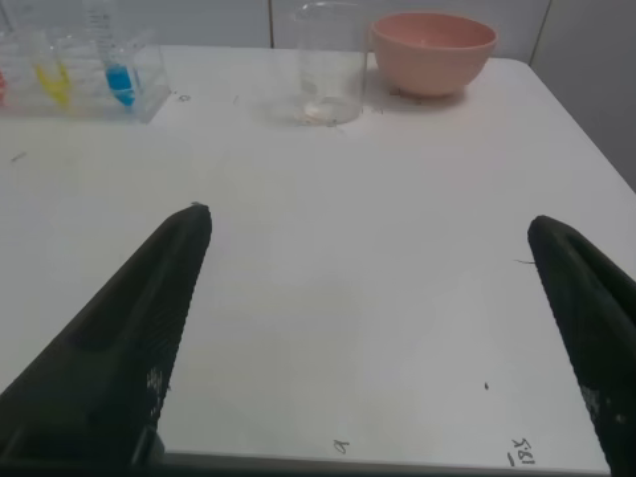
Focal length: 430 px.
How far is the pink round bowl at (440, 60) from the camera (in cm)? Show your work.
Actual size ≈ 12.8 cm
Edges: (375, 54), (490, 54)
Size in pixels = 490 − 375 = 115 px
Distance = focal length × actual size ÷ size in pixels = 430 × 12.8 ÷ 115 = 47.9 cm
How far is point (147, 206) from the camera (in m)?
0.361
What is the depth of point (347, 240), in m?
0.332
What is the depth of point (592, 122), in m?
0.750
